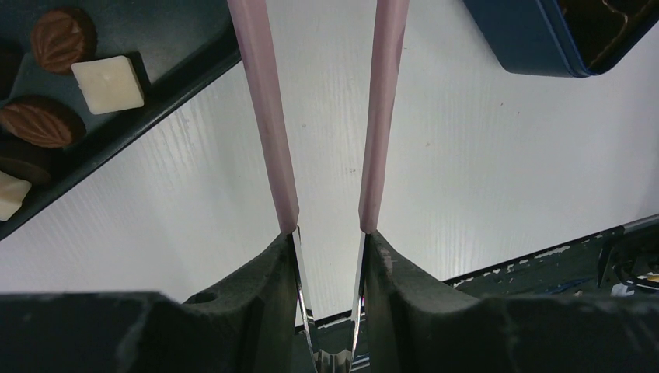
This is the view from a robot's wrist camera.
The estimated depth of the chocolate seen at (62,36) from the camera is 6.5 inches.
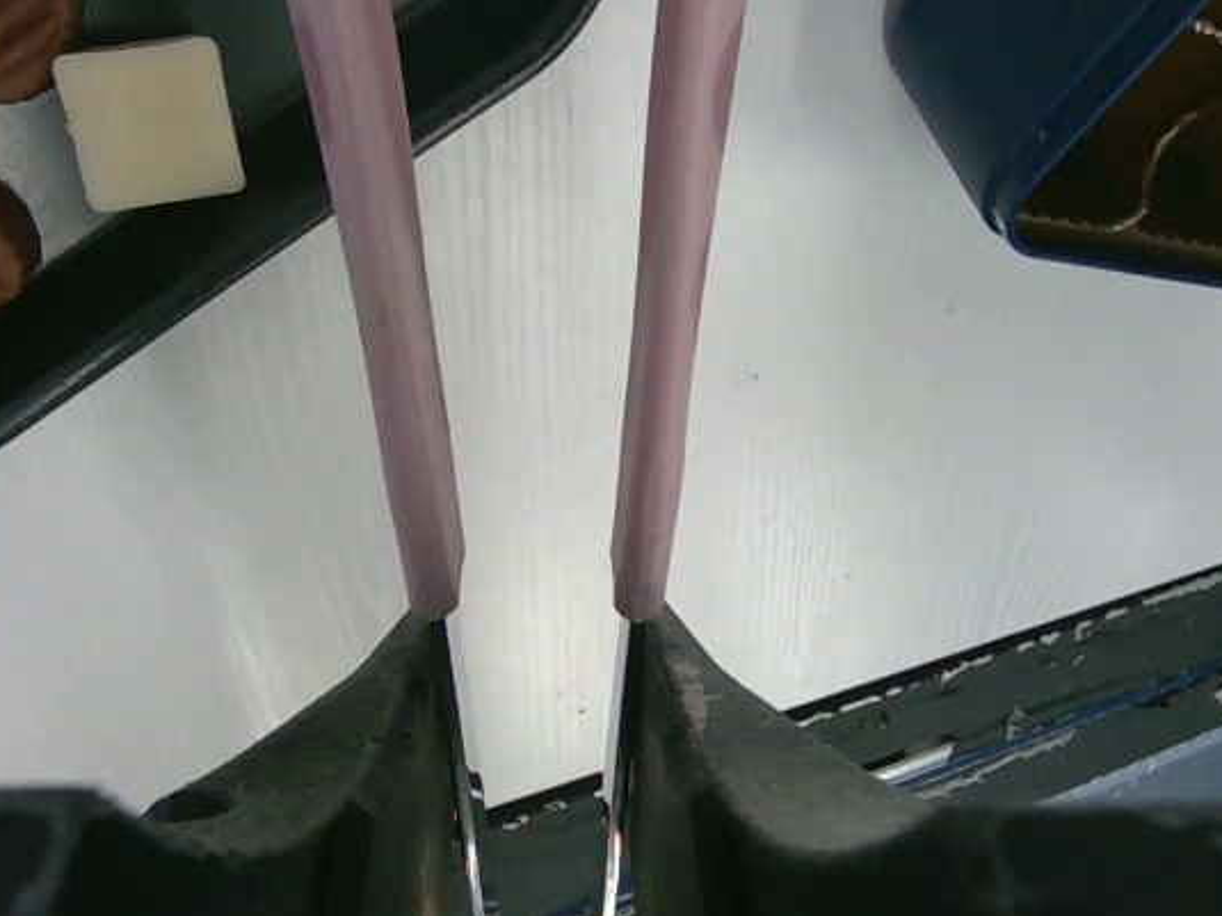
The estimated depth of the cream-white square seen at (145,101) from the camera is 6.7 inches.
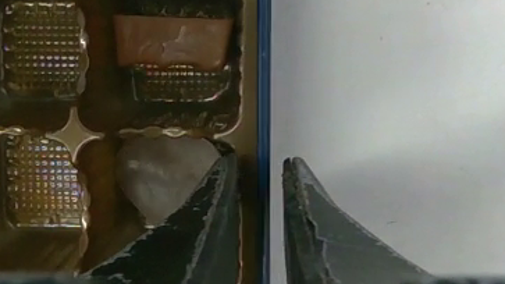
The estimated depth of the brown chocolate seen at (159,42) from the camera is 7.0 inches.
